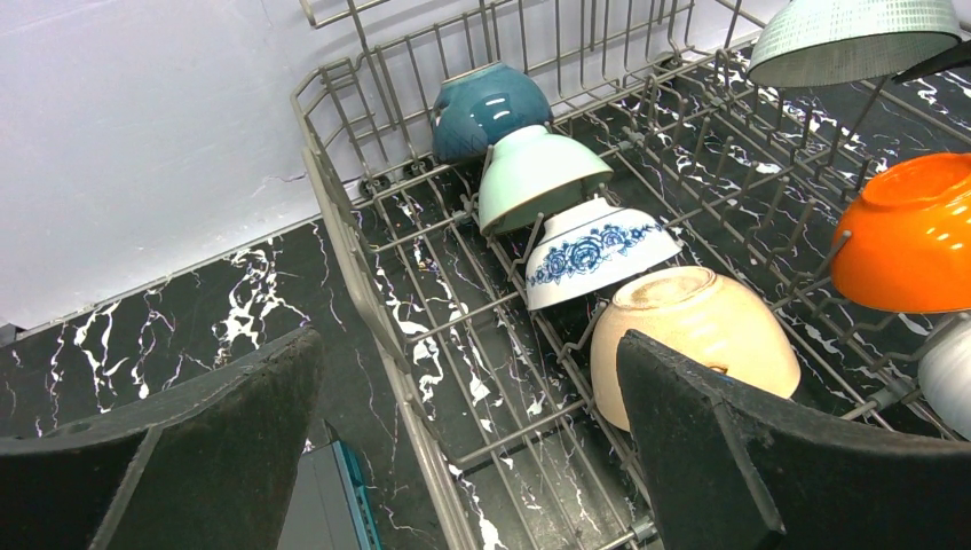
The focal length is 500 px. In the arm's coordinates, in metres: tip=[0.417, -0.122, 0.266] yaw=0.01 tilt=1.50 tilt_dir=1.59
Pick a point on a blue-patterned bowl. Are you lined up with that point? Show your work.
Blue-patterned bowl: pixel (597, 245)
Where the gripper would land, going straight down: (510, 508)
Gap right in the picture: about 0.067 m
Gap up in the picture: about 0.131 m
Picture right, in the arm's axes = (cos(yaw), sin(yaw)) = (cos(0.01), sin(0.01)) = (1.000, 0.010)
Picture up, in the arm's axes = (-sin(yaw), cos(yaw)) = (-0.010, 1.000)
Move = gap right * picture right + gap up * picture up = 0.067 * (1.000, 0.010) + 0.131 * (-0.010, 1.000) = (0.066, 0.132) m
Goal = tip + move = (0.417, -0.122) + (0.066, 0.132) = (0.483, 0.010) m
Length of the move = sqrt(0.066^2 + 0.132^2) = 0.148 m
Lined up (within 0.02 m)? 0.148 >= 0.02, so no
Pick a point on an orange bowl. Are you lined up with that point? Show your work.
Orange bowl: pixel (910, 235)
Where the gripper would land, going straight down: (510, 508)
Gap right in the picture: about 0.239 m
Gap up in the picture: about 0.109 m
Picture right, in the arm's axes = (cos(yaw), sin(yaw)) = (cos(0.01), sin(0.01)) = (1.000, 0.010)
Picture up, in the arm's axes = (-sin(yaw), cos(yaw)) = (-0.010, 1.000)
Move = gap right * picture right + gap up * picture up = 0.239 * (1.000, 0.010) + 0.109 * (-0.010, 1.000) = (0.238, 0.111) m
Goal = tip + move = (0.417, -0.122) + (0.238, 0.111) = (0.655, -0.011) m
Length of the move = sqrt(0.238^2 + 0.111^2) = 0.263 m
Lined up (within 0.02 m)? 0.263 >= 0.02, so no
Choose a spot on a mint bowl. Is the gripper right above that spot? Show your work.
Mint bowl: pixel (536, 172)
Where the gripper would land, going straight down: (510, 508)
Gap right in the picture: about 0.034 m
Gap up in the picture: about 0.210 m
Picture right, in the arm's axes = (cos(yaw), sin(yaw)) = (cos(0.01), sin(0.01)) = (1.000, 0.010)
Picture up, in the arm's axes = (-sin(yaw), cos(yaw)) = (-0.010, 1.000)
Move = gap right * picture right + gap up * picture up = 0.034 * (1.000, 0.010) + 0.210 * (-0.010, 1.000) = (0.032, 0.210) m
Goal = tip + move = (0.417, -0.122) + (0.032, 0.210) = (0.449, 0.088) m
Length of the move = sqrt(0.032^2 + 0.210^2) = 0.212 m
Lined up (within 0.02 m)? 0.212 >= 0.02, so no
